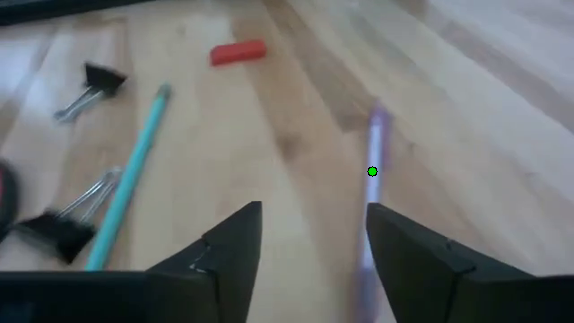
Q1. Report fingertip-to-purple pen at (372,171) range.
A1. roughly 2.7 inches

